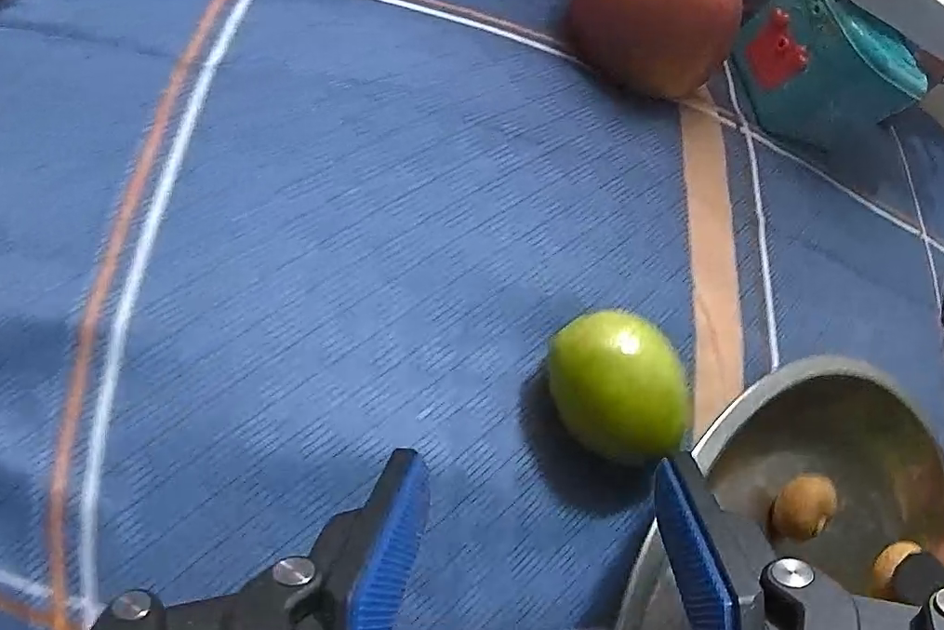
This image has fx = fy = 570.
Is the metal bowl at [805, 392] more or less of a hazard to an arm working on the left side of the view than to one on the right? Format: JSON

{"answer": "less"}

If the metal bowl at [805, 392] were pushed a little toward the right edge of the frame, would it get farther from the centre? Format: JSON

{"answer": "yes"}

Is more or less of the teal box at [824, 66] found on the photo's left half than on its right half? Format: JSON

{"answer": "less"}

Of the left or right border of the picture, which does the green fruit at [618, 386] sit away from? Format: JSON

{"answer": "left"}

